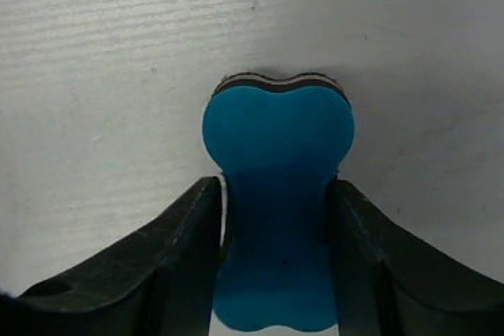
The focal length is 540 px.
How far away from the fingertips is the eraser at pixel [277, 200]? 0.013 m
